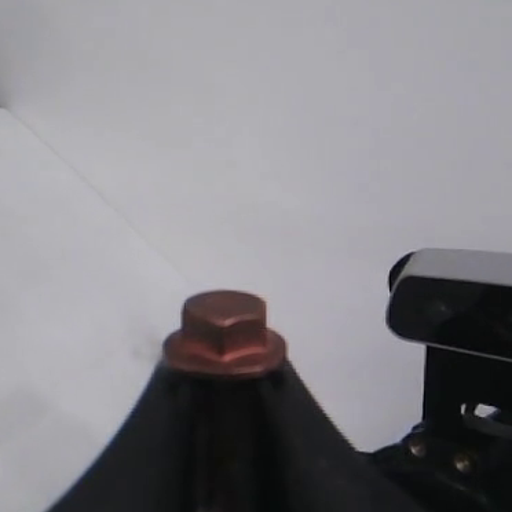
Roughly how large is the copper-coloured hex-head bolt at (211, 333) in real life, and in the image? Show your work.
Real span ≈ 1.8 cm
Edges: (172, 333), (277, 333)
Span in the image = 277 − 172 = 105 px
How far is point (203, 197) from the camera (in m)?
0.635
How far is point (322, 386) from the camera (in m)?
0.625
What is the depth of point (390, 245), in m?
0.574
